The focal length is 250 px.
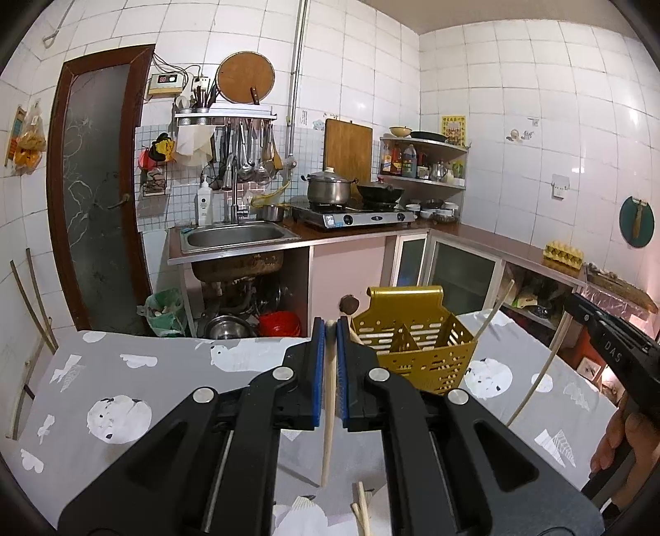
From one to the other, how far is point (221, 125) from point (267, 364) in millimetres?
1280

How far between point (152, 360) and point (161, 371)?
39 millimetres

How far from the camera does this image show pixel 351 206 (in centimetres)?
149.9

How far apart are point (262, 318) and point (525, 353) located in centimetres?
119.5

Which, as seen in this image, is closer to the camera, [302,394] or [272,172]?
[302,394]

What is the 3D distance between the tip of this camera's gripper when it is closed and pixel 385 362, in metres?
0.151

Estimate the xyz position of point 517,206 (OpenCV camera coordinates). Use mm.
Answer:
(1400, -416, 1489)

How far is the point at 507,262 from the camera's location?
3.902 feet

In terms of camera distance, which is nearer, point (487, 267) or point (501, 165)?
point (487, 267)

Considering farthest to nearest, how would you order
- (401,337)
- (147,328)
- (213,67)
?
(147,328)
(213,67)
(401,337)

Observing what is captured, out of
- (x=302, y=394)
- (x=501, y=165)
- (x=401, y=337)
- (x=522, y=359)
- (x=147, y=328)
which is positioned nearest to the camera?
(x=302, y=394)

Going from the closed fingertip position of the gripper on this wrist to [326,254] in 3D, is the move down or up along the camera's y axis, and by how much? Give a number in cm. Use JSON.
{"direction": "up", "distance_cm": 7.3}

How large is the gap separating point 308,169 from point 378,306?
1471mm

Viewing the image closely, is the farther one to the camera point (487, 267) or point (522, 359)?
point (487, 267)

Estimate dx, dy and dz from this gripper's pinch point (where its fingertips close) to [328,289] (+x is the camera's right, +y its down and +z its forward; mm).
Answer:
(-5, 105, 1200)

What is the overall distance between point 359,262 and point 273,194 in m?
0.647

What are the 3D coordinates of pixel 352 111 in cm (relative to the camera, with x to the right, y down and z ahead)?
(16.6, -111.1, 163.9)

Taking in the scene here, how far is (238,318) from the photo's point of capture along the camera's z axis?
1.246 m

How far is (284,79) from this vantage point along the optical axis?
1.293 m

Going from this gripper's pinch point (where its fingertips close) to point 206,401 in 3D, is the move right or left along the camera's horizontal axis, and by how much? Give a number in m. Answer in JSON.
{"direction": "left", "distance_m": 0.033}

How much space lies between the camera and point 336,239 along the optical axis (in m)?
1.168

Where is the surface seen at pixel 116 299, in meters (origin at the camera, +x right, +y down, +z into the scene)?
(-1.293, 0.227, 1.130)

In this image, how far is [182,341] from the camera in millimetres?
397

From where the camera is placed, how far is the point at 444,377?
274 mm

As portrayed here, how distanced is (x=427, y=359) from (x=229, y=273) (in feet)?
3.052

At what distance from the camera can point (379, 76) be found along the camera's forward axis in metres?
1.655

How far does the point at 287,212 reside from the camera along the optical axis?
149.2 cm
